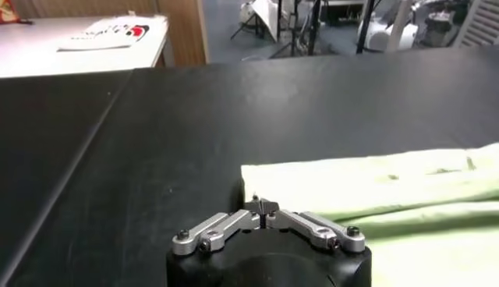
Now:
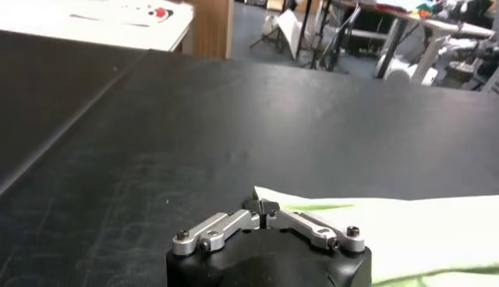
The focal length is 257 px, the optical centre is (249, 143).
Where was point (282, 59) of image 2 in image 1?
[264, 44]
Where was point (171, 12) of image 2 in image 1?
[147, 28]
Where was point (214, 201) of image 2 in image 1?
[207, 184]
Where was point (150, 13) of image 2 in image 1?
[128, 33]
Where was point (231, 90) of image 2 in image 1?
[211, 92]
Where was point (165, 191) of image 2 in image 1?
[170, 184]
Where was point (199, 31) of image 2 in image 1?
[176, 37]
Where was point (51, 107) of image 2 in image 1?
[66, 137]
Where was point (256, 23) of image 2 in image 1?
[232, 12]
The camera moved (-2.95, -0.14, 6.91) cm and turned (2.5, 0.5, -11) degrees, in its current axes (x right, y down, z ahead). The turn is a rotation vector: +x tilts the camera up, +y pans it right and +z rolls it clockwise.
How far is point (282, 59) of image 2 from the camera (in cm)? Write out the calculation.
Match in image 1: (264, 44)
Lens distortion: small
Corrected for the turn = (264, 44) rotated by (-2.5, -0.5, 11) degrees = (279, 61)
Disparity in x = 279 - 282 = -3 px, too small to triangulate
Depth ≈ 302.1 cm
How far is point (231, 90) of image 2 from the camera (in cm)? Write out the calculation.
Match in image 1: (211, 92)
Lens distortion: small
Corrected for the turn = (211, 92) rotated by (-2.5, -0.5, 11) degrees = (218, 97)
Disparity in x = 218 - 231 = -13 px
Pixels from centre = 218 - 249 = -31 px
Depth = (focal length × move right - pixels from centre × move ahead) / disparity = (257 × (-2.95) - (-31) × 6.91) / (-13) = (-758.15 - (-214.21)) / (-13) = -543.94 / (-13) = 41.8 cm
